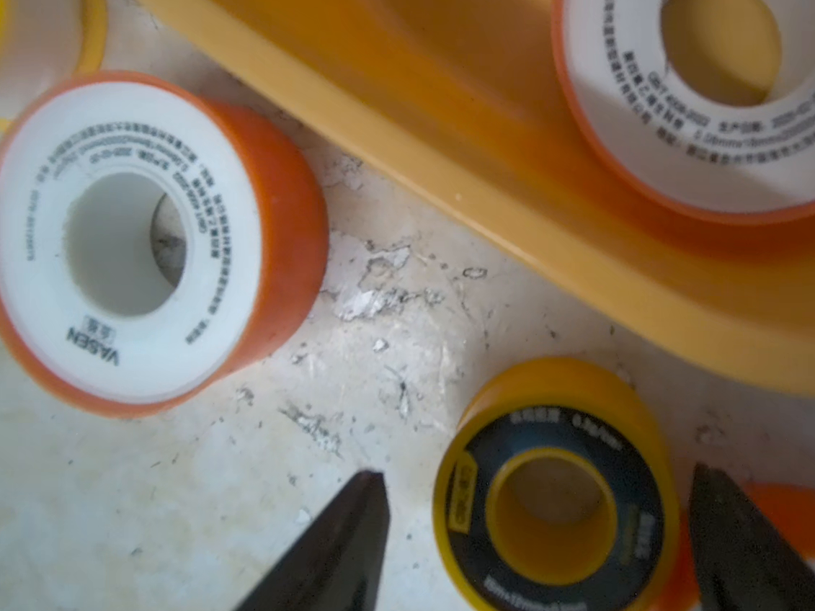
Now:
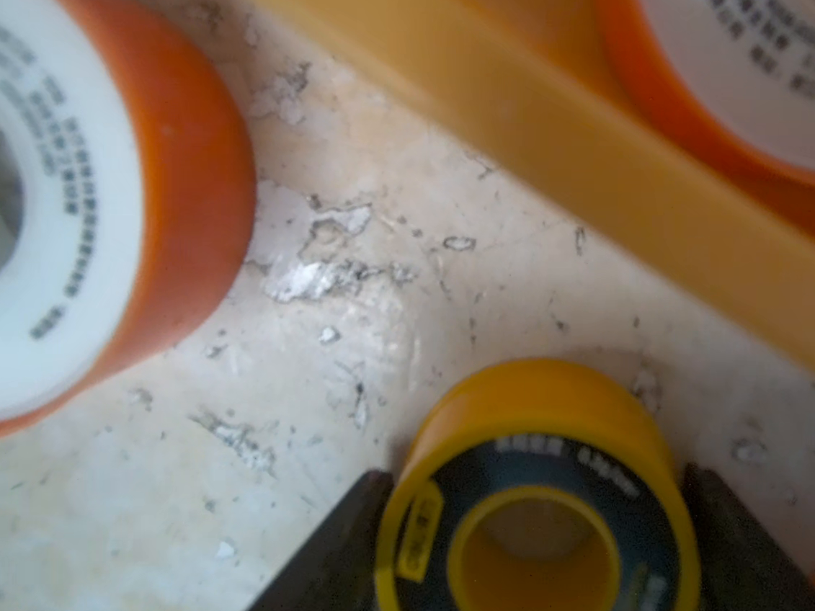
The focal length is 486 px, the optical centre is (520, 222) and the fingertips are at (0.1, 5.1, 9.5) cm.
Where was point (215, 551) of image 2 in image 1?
[295, 517]
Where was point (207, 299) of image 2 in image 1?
[294, 319]
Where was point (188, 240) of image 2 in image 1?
[283, 275]
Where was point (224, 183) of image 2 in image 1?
[307, 234]
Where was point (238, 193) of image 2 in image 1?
[317, 241]
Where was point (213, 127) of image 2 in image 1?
[301, 194]
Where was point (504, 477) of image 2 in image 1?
[519, 443]
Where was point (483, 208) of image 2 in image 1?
[491, 245]
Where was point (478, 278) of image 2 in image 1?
[489, 299]
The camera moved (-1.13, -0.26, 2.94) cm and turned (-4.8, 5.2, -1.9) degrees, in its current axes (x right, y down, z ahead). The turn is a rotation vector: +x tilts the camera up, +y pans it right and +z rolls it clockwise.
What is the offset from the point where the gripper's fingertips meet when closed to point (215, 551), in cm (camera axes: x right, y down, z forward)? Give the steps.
Same point in image 1: (295, 517)
Lens distortion: small
Without the rotation = (295, 517) rotated by (4.8, -5.2, 1.9) degrees = (242, 468)
Shift in y = 468 - 551 = -83 px
Pixels from centre = 468 - 222 = 246 px
Depth = (focal length * move down - pixels from centre * move ahead) / shift = (486 * (-0.26) - 246 * 2.94) / (-83) = (-126.36 - 723.24) / (-83) = -849.6 / (-83) = 10.2 cm
Right of the camera: about -6.5 cm
Down from the camera: about 6.5 cm
Offset = (right, down, depth) - fingertips = (-6.5, 6.5, 10.2) - (0.1, 5.1, 9.5) = (-6.6, 1.4, 0.7) cm
Between the fingers? no
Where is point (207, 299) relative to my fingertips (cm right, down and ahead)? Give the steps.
Same point in image 1: (294, 319)
Lens distortion: small
Without the rotation = (294, 319) rotated by (4.8, -5.2, 1.9) degrees = (239, 272)
Shift in x = 239 - 207 = 32 px
Pixels from centre = 239 - 520 = -281 px
Depth = (focal length * move right - pixels from centre * move ahead) / shift = (486 * (-1.13) - (-281) * 2.94) / 32 = (-549.18 - (-826.14)) / 32 = 276.96 / 32 = 8.7 cm
Right of the camera = (x - centre x) * depth / focal length = (207 - 520) * 8.7 / 486 = -5.6 cm
Down from the camera = (y - centre y) * depth / focal length = (299 - 222) * 8.7 / 486 = 1.4 cm
Offset = (right, down, depth) - fingertips = (-5.6, 1.4, 8.7) - (0.1, 5.1, 9.5) = (-5.7, -3.7, -0.8) cm
Between the fingers? no
